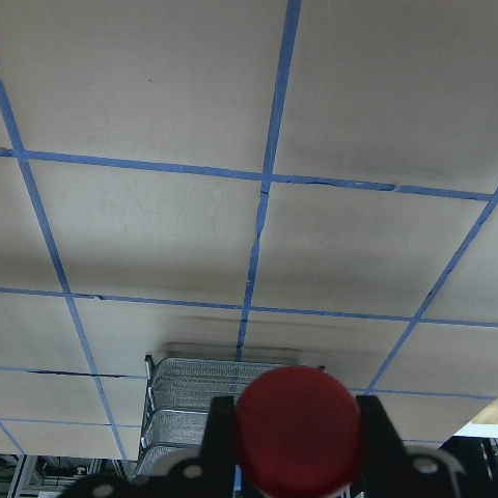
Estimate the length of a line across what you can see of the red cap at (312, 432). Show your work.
Actual span ≈ 3.4 cm
Edge pixels: (236, 432), (360, 432)
Span in pixels = 360 - 236 = 124 px
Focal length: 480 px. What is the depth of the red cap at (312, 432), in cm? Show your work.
Depth = focal length × actual span / span in pixels = 480 × 3.4 / 124 = 13.2 cm
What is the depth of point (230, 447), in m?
0.13
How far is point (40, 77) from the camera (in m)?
0.40
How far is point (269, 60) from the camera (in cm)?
38.8
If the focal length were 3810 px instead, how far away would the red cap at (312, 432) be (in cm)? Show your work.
Depth = focal length × actual span / span in pixels = 3810 × 3.4 / 124 = 104.5 cm
